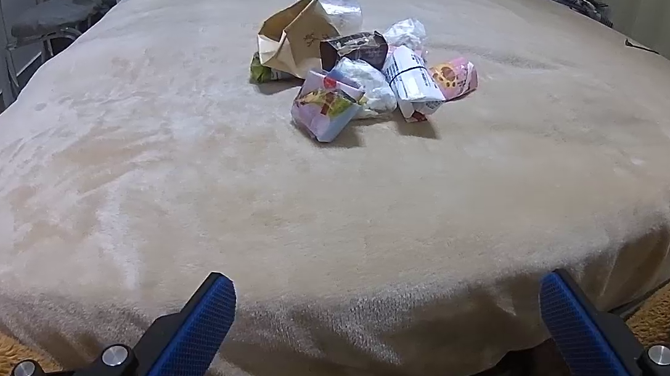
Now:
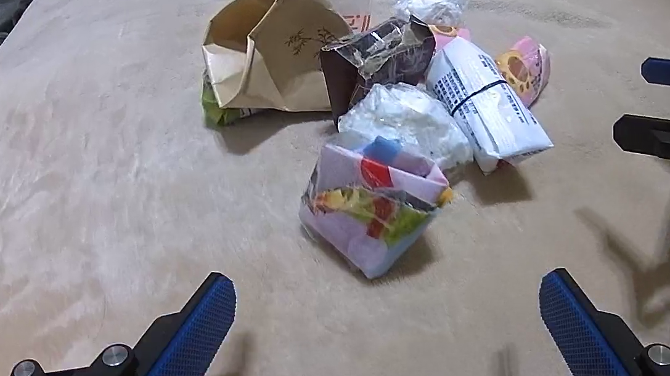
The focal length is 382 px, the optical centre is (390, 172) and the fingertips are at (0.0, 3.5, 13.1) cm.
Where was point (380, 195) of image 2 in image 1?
[329, 91]
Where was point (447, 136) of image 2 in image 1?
[380, 88]
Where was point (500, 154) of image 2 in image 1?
[408, 98]
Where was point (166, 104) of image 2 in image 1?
[228, 70]
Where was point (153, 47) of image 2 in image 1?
[224, 41]
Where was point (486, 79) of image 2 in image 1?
[411, 65]
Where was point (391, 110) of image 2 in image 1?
[348, 67]
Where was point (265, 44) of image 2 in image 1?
[291, 36]
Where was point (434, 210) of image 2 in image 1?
[355, 102]
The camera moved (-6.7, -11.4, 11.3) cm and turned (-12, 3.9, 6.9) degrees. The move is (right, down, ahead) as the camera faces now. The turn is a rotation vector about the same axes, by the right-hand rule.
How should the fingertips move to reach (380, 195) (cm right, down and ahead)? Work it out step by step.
In image 1: (329, 91)
Lens distortion: small
Without the rotation = (329, 91) rotated by (12, -3.9, -6.9) degrees = (282, 11)
Disparity in y = 11 - 195 = -184 px
Pixels from centre = 11 - 172 = -161 px
Depth = (focal length * move down - pixels from centre * move ahead) / disparity = (382 * (-11.4) - (-161) * 11.3) / (-184) = (-4354.8 - (-1819.3)) / (-184) = -2535.5 / (-184) = 13.8 cm
Right of the camera = (x - centre x) * depth / focal length = (380 - 390) * 13.8 / 382 = -0.4 cm
Down from the camera = (y - centre y) * depth / focal length = (195 - 172) * 13.8 / 382 = 0.8 cm
Offset = (right, down, depth) - fingertips = (-0.4, 0.8, 13.8) - (0.0, 3.5, 13.1) = (-0.4, -2.7, 0.7) cm
Between the fingers? no
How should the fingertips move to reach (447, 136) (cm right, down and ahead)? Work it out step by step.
In image 1: (380, 88)
Lens distortion: small
Without the rotation = (380, 88) rotated by (12, -3.9, -6.9) degrees = (336, 2)
Disparity in y = 2 - 136 = -134 px
Pixels from centre = 2 - 172 = -170 px
Depth = (focal length * move down - pixels from centre * move ahead) / disparity = (382 * (-11.4) - (-170) * 11.3) / (-134) = (-4354.8 - (-1921)) / (-134) = -2433.8 / (-134) = 18.2 cm
Right of the camera = (x - centre x) * depth / focal length = (447 - 390) * 18.2 / 382 = 2.7 cm
Down from the camera = (y - centre y) * depth / focal length = (136 - 172) * 18.2 / 382 = -1.7 cm
Offset = (right, down, depth) - fingertips = (2.7, -1.7, 18.2) - (0.0, 3.5, 13.1) = (2.7, -5.2, 5.1) cm
Between the fingers? no
